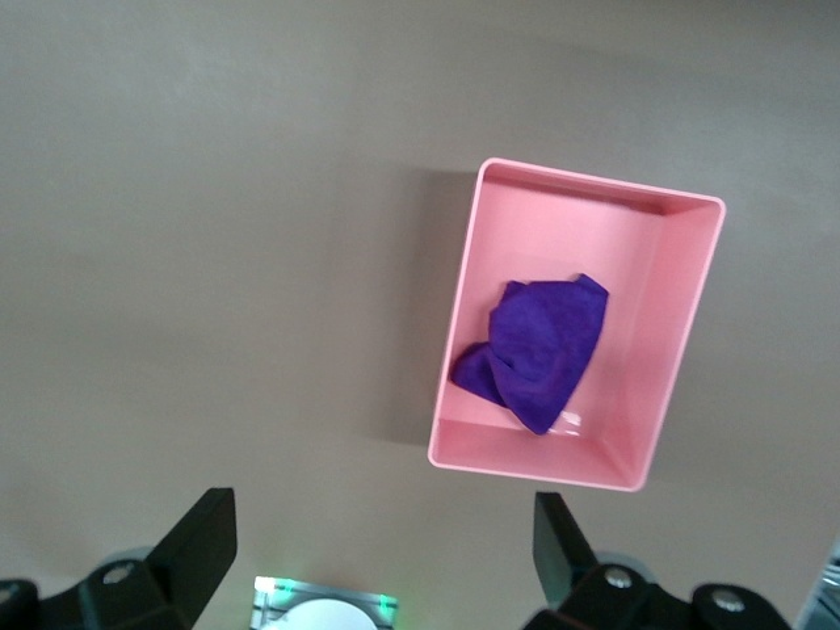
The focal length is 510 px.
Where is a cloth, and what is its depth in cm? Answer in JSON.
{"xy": [546, 324], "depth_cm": 56.7}
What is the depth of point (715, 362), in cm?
62.2
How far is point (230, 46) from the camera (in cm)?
52.4
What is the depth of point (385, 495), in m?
0.66
